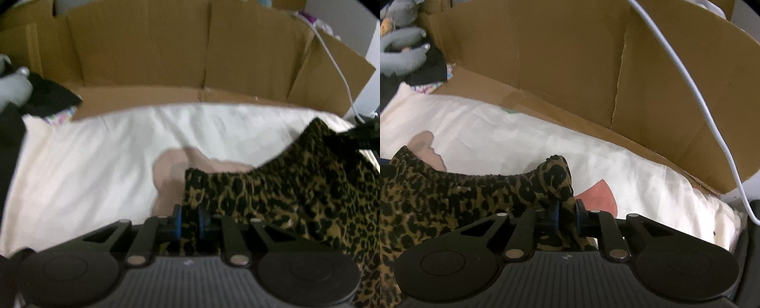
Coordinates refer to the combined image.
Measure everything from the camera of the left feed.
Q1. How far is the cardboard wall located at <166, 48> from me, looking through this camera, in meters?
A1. 0.271 m

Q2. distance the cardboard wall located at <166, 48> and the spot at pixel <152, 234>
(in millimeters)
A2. 318 mm

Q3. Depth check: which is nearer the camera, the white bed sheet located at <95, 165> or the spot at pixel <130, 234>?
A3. the spot at pixel <130, 234>

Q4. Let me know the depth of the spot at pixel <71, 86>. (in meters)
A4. 0.326 m

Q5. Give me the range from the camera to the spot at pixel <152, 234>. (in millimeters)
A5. 78 mm

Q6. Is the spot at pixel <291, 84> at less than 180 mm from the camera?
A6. no

